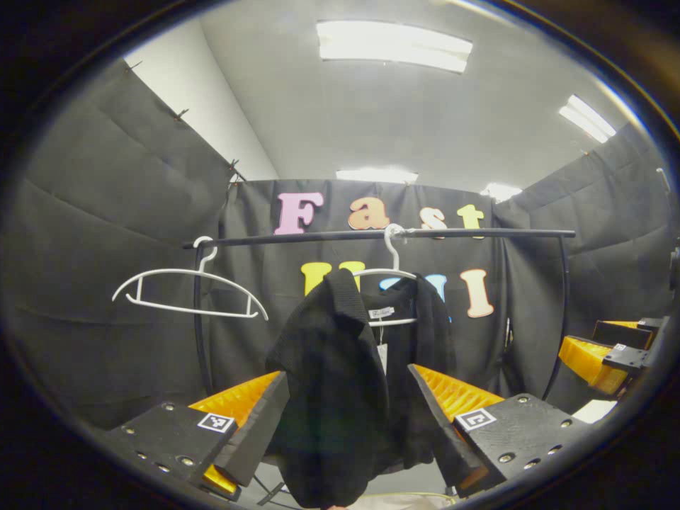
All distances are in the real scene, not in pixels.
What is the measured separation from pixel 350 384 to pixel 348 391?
1.2 cm

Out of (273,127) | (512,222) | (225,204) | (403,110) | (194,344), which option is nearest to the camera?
(194,344)

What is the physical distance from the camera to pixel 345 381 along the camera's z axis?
0.843 feet

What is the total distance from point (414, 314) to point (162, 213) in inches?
44.03

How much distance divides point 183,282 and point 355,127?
2405 mm

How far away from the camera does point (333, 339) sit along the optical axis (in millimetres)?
279

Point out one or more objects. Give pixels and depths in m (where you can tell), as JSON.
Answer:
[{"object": "black jacket", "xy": [329, 368], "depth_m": 0.263}, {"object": "empty white hanger", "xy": [188, 292]}, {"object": "black rail", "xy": [471, 232], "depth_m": 0.412}]

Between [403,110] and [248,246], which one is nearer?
[248,246]

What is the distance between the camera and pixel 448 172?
2.642 meters

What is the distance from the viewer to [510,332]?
989mm

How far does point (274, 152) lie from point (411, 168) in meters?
1.864

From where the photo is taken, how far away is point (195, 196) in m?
1.067

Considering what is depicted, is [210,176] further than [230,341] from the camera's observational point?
Yes

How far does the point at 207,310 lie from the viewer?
1.041 m

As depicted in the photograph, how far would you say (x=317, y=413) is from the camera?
238 millimetres

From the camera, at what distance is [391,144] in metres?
2.392

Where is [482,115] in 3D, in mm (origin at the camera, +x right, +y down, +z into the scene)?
(1455, -1651, 1552)

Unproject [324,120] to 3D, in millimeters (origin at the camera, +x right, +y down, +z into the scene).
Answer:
(-176, -1708, 2125)
